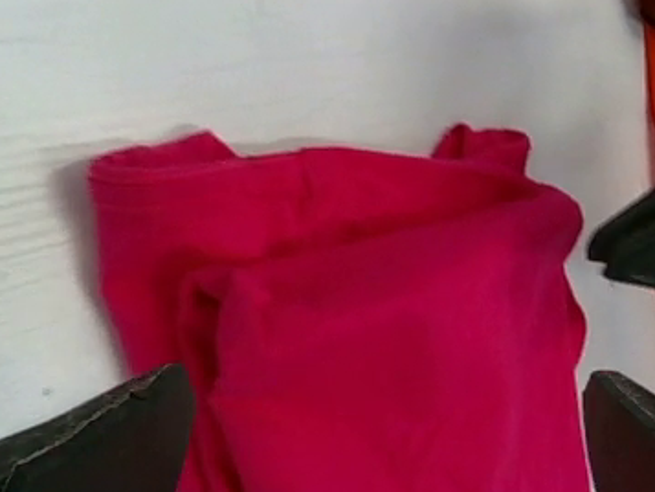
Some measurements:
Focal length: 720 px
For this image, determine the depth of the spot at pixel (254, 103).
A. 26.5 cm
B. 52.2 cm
A
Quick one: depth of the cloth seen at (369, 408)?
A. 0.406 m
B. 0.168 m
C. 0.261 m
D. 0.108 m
C
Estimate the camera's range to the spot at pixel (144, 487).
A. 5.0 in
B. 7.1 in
A
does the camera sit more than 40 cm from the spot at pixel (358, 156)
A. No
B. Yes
A
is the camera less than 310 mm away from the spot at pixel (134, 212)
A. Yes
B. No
A
